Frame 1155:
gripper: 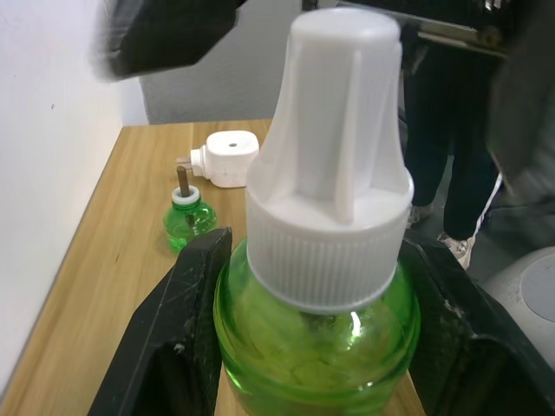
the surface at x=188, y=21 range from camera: 3.1 inches
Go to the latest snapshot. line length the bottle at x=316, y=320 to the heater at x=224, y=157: 12.0 inches
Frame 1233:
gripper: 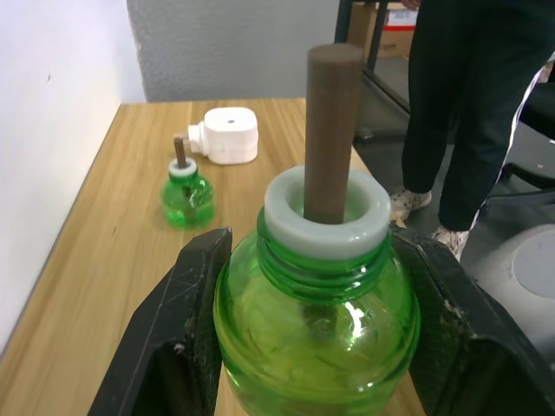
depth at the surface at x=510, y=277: 11.7 inches
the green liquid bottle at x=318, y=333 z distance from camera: 2.5 inches
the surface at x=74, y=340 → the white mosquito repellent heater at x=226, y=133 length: 8.7 inches
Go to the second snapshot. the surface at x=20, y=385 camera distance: 7.2 inches
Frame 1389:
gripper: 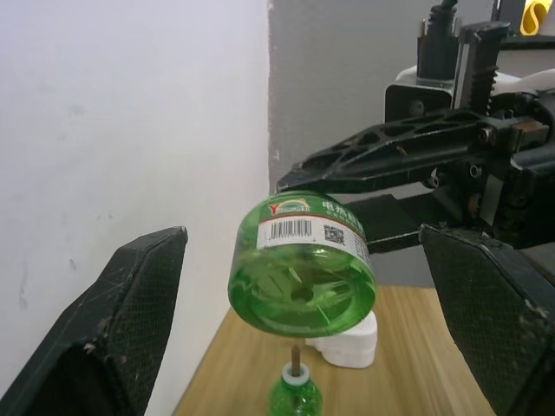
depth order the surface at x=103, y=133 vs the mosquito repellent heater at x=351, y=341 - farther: the mosquito repellent heater at x=351, y=341
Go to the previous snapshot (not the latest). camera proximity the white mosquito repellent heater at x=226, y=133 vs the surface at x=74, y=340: the surface at x=74, y=340
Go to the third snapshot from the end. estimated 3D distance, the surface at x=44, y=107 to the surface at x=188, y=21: 9.9 inches
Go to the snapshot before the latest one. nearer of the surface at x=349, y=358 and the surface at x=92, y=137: the surface at x=349, y=358
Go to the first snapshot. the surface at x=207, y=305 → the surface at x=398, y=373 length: 1.5 inches
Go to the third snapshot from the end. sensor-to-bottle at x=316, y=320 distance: 2.3 inches
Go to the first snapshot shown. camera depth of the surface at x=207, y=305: 2.6 inches
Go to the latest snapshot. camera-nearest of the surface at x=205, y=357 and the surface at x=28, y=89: the surface at x=28, y=89
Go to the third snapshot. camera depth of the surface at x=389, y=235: 5.0 inches
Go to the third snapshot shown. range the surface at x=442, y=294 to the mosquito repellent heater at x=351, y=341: 10.8 inches
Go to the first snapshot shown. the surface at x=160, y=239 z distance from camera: 11.8 inches
